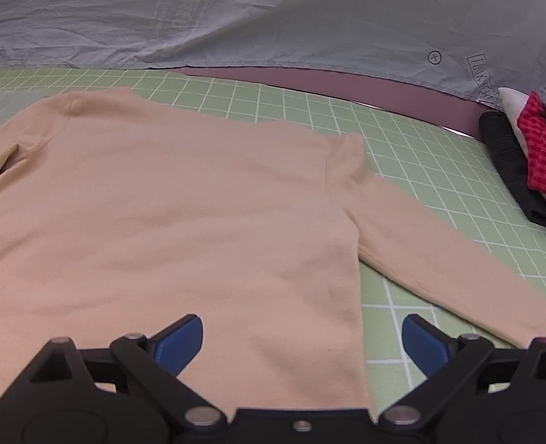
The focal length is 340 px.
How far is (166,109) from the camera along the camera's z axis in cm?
40.4

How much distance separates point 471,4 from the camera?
43.1cm

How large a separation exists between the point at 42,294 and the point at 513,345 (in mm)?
376

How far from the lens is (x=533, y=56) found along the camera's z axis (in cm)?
47.5

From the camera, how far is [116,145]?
334 mm

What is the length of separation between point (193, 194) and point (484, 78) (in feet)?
1.968

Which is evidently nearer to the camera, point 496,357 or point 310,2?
point 496,357

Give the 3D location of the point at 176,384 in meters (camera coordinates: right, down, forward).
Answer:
(-0.022, 0.035, 0.066)

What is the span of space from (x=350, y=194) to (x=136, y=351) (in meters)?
0.296

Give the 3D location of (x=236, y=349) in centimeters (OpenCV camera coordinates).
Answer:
(-2.4, 7.9, 20.0)

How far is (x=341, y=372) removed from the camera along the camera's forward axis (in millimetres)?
194

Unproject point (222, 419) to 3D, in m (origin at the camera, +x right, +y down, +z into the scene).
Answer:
(-0.010, 0.036, 0.054)

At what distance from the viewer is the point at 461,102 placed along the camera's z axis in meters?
0.562

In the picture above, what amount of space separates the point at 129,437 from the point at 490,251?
1.274 ft

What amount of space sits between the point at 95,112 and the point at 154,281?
0.274m

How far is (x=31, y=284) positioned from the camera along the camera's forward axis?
18.7 centimetres

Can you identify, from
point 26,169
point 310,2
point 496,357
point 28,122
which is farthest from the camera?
point 310,2

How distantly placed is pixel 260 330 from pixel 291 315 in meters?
0.025

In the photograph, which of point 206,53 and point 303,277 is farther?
point 206,53

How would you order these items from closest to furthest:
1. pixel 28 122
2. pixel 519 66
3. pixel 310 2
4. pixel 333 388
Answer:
1. pixel 333 388
2. pixel 28 122
3. pixel 310 2
4. pixel 519 66

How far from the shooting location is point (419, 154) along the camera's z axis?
0.463 meters

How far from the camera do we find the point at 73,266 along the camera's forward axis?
209mm
